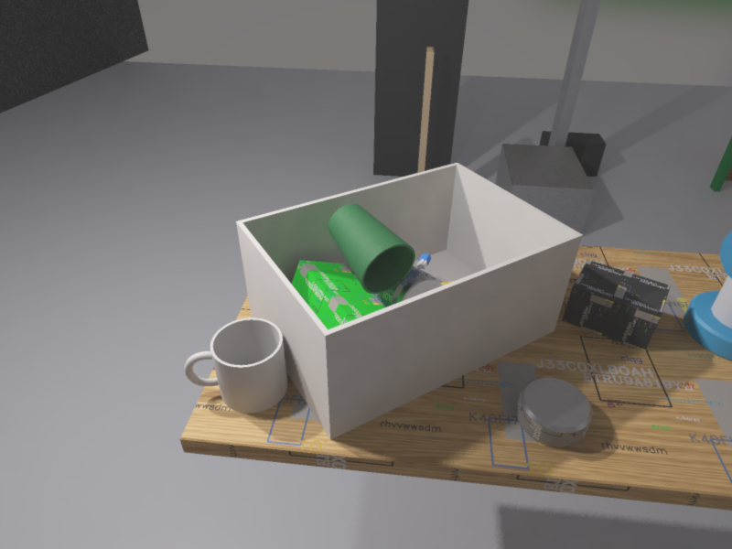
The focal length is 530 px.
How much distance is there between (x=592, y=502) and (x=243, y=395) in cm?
128.9

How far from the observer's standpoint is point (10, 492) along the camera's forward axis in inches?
59.96

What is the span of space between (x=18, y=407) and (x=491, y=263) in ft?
5.62

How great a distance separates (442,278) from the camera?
890 millimetres

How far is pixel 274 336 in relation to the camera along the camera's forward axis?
682mm

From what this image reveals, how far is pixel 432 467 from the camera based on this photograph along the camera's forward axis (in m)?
0.61

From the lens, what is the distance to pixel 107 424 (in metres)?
1.72

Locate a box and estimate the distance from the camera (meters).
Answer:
(616, 304), 0.745 meters

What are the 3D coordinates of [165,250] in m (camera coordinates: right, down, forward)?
(-0.970, -0.117, 2.542)

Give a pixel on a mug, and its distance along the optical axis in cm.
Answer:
(250, 380), 62.8 cm

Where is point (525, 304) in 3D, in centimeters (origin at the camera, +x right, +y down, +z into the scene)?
(21.4, 4.0, 70.6)

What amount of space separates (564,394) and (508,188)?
2.15m

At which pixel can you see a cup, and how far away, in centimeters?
(367, 244), 66.2 centimeters

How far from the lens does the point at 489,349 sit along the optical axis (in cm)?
71.8

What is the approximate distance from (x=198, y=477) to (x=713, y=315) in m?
1.40

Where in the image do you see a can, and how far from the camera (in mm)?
(554, 412), 625 mm

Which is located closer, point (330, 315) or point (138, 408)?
point (330, 315)

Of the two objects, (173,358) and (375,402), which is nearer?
(375,402)

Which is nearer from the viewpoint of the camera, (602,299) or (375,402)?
(375,402)

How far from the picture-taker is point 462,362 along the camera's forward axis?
2.294 ft

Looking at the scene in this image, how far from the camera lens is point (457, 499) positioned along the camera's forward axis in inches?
59.85
